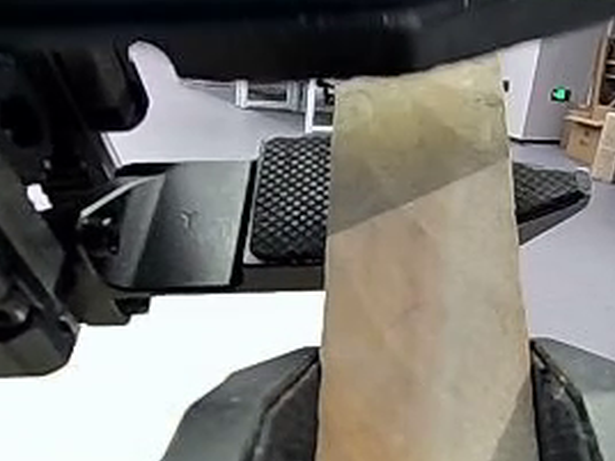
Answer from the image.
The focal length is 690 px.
depth of pixel (416, 416) (millimeters)	87
pixel (586, 420) distance to camera (millimeters)	69
closest to lens, pixel (148, 212) or pixel (466, 391)	pixel (466, 391)
viewer distance to pixel (42, 118) (millimeters)	142
pixel (409, 230) depth estimate (millimeters)	102
distance pixel (466, 391) to pixel (586, 420) (millimeters)	20
pixel (336, 276) distance from viewpoint (millimeters)	101
